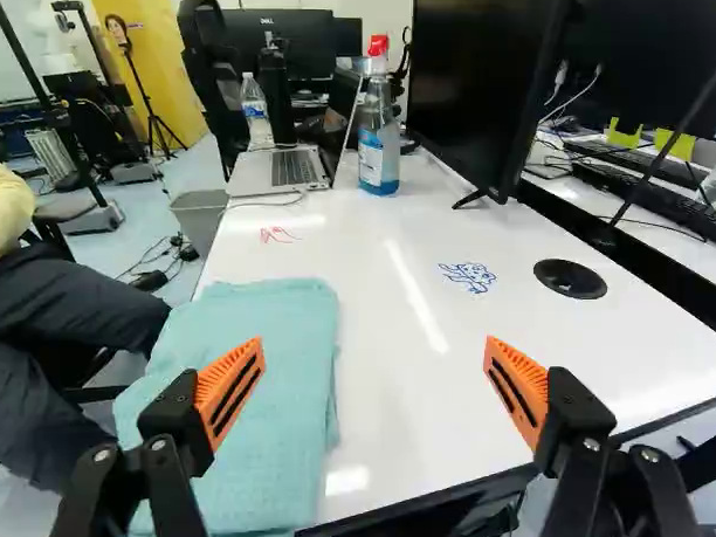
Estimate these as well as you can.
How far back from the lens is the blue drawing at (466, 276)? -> 386 mm
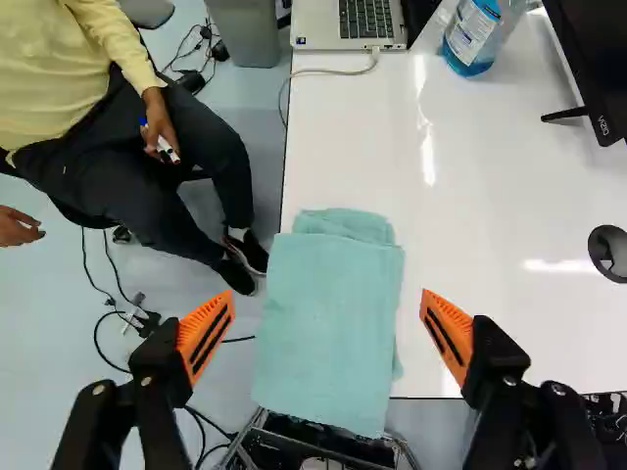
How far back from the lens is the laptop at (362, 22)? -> 450 mm
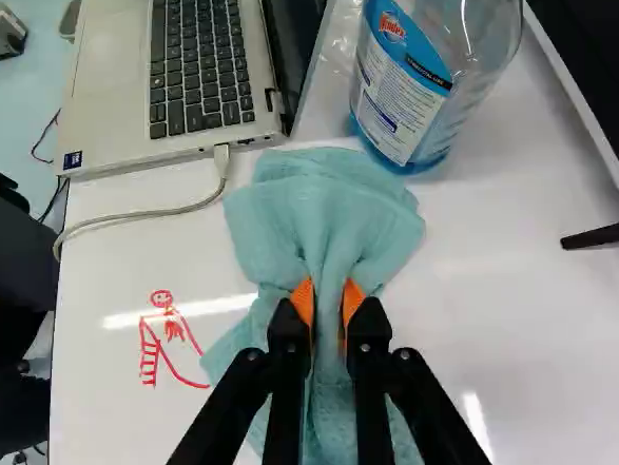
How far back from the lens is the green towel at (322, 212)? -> 183 mm
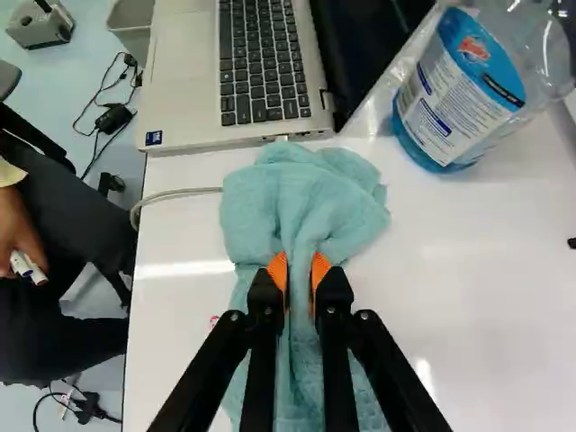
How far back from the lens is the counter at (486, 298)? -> 201 mm
